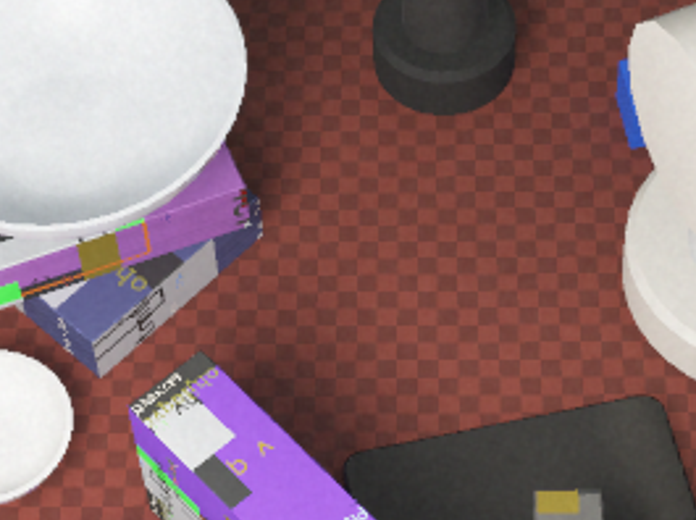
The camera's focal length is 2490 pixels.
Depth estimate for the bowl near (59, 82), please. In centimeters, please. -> 119.1 centimeters
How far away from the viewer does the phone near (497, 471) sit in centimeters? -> 113.8 centimeters
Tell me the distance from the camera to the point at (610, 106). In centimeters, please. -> 125.9 centimeters
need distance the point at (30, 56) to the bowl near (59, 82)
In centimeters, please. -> 2.0 centimeters
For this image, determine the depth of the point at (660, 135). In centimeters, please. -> 109.2 centimeters
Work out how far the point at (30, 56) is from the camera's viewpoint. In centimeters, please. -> 119.6 centimeters
